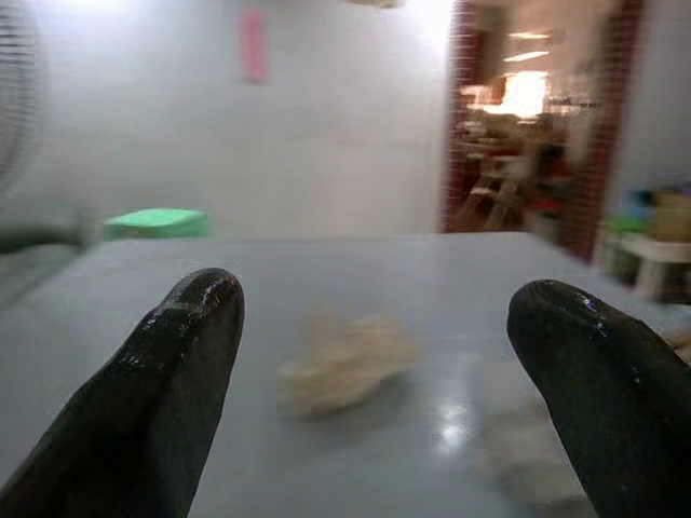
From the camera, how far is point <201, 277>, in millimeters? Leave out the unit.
94

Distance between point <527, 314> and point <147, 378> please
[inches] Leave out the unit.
3.0

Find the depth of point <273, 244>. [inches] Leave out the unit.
32.8

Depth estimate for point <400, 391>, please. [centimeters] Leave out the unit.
35.8

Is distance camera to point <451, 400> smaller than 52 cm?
yes

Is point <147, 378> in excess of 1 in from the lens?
yes

